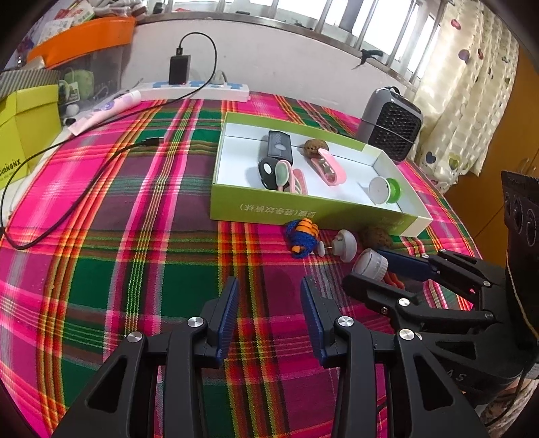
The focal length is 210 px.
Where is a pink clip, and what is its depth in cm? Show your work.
Pixel: (330, 170)
Endpoints: (319, 175), (336, 161)
Size in the image = √((336 − 319)² + (175 − 161)²) = 22 px
Physical size ≈ 2.5 cm
Distance from the camera = focal length × physical size ÷ size in the image = 210 × 2.5 ÷ 22 = 23.9 cm
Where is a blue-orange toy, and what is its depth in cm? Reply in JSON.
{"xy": [302, 233], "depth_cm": 14.8}
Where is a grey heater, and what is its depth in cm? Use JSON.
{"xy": [390, 125], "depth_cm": 27.1}
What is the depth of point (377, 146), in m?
0.301
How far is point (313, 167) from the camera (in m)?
0.240
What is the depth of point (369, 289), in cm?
11.9
